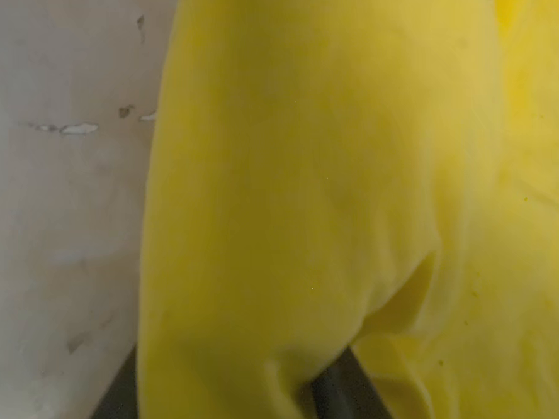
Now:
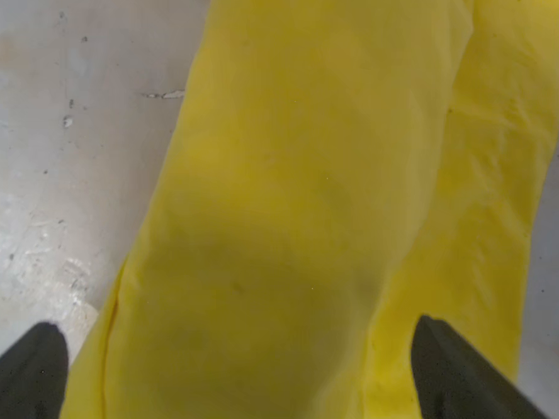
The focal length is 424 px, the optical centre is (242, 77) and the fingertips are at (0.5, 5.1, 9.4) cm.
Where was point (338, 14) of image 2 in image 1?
[395, 27]
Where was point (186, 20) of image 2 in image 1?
[107, 25]
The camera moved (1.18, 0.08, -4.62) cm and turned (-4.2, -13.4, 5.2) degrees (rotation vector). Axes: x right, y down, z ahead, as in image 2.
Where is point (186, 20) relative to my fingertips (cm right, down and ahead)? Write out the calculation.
In image 1: (107, 25)
Lens distortion: small
With the camera's turn undone = (107, 25) rotated by (4.2, 13.4, -5.2) degrees = (204, 4)
Parallax in x = 204 - 186 = 18 px
Pixels from centre = 204 - 242 = -38 px
Depth = (focal length * move right - pixels from centre * move ahead) / parallax = (424 * 1.18 - (-38) * (-4.62)) / 18 = (500.32 - 175.56) / 18 = 324.76 / 18 = 18.0 cm
Right of the camera = (x - centre x) * depth / focal length = (186 - 242) * 18.0 / 424 = -2.4 cm
Down from the camera = (y - centre y) * depth / focal length = (20 - 77) * 18.0 / 424 = -2.4 cm
From the fingertips = (right, down, depth) - fingertips = (-2.4, -2.4, 18.0) - (0.5, 5.1, 9.4) = (-2.9, -7.5, 8.6) cm
Would closing now pinch that exact spot? no
